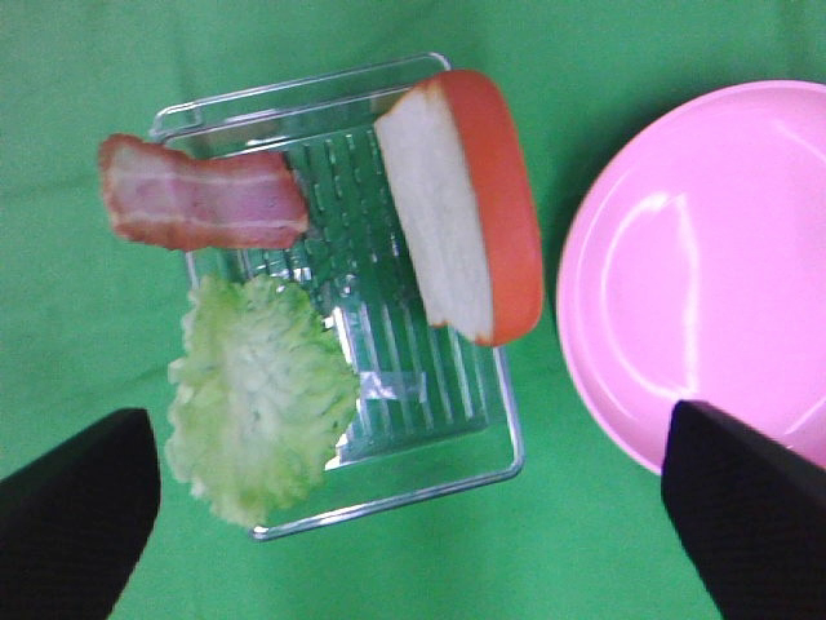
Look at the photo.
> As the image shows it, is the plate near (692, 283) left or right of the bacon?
Right
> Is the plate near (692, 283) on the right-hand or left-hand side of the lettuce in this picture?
Right
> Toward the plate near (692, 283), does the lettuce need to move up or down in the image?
Up
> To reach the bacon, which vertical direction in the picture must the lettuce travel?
Up
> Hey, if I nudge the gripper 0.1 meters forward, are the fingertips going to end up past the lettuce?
No
